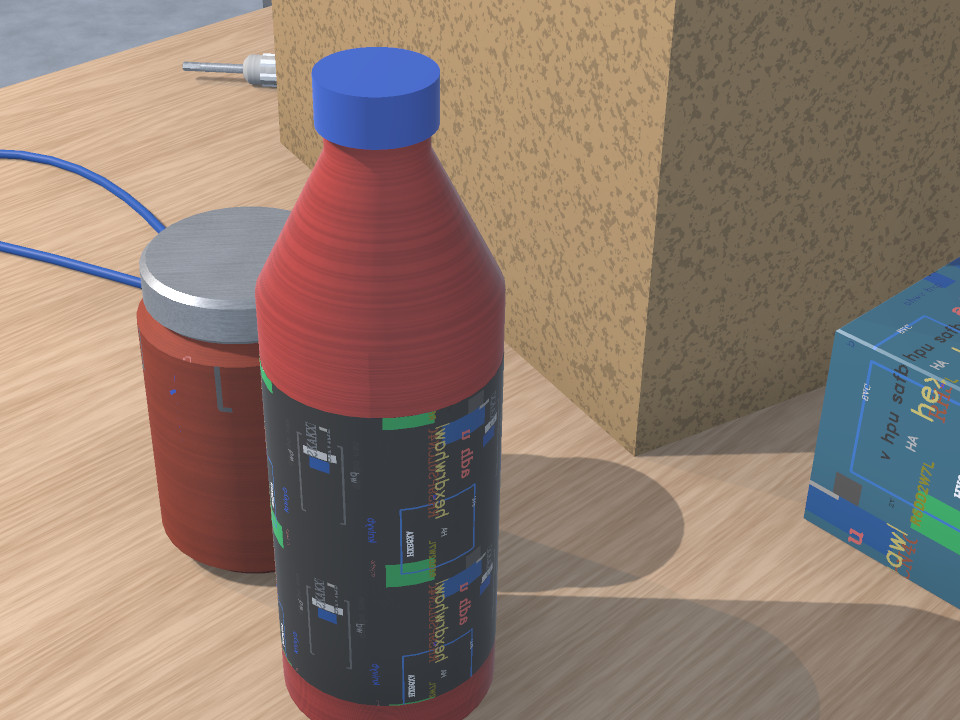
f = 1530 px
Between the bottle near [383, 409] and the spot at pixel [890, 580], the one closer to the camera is the bottle near [383, 409].
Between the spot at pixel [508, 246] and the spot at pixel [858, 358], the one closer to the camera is the spot at pixel [858, 358].
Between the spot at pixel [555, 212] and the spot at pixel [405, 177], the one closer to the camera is the spot at pixel [405, 177].
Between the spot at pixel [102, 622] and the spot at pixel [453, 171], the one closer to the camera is the spot at pixel [102, 622].
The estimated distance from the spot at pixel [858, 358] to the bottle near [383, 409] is 0.177 metres.
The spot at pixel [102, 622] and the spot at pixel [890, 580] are 0.252 metres apart.
